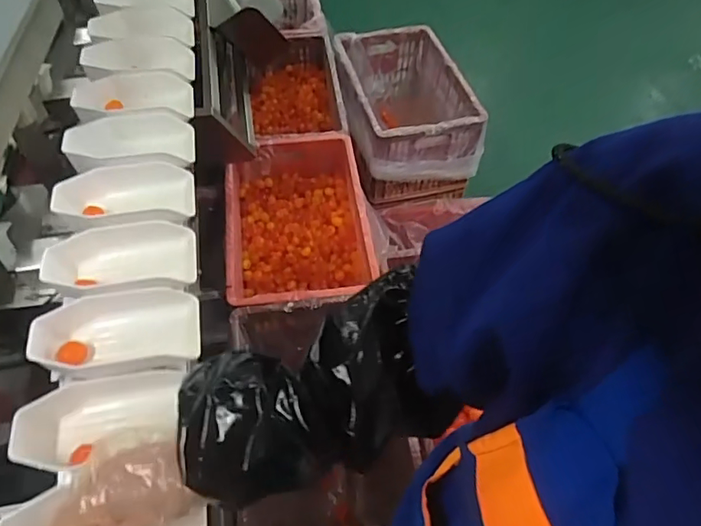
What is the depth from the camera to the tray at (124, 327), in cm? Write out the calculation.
Edge pixels: (26, 345), (200, 323)
Physical span across the line of sight: about 20.3 cm
Span in pixels = sqrt((200 - 26)^2 + (345 - 323)^2) = 175 px
Focal length: about 530 px
Depth = focal length * physical span / span in pixels = 530 * 20.3 / 175 = 61.5 cm
